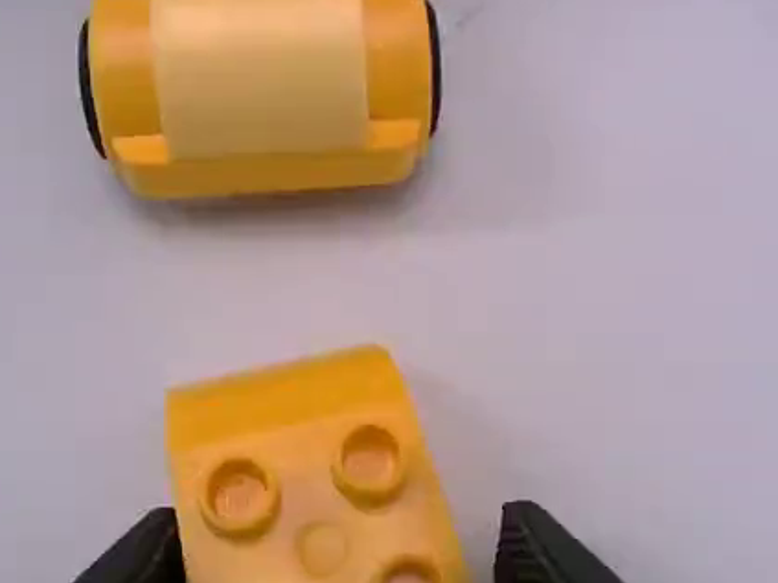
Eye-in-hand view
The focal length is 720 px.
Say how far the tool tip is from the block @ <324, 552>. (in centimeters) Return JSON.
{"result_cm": 1.1}
